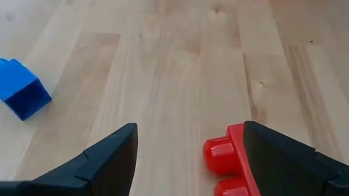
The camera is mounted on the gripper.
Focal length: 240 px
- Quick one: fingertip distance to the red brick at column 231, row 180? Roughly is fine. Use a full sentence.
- The separation between the fingertips and the red brick at column 231, row 180 measures 7 centimetres.
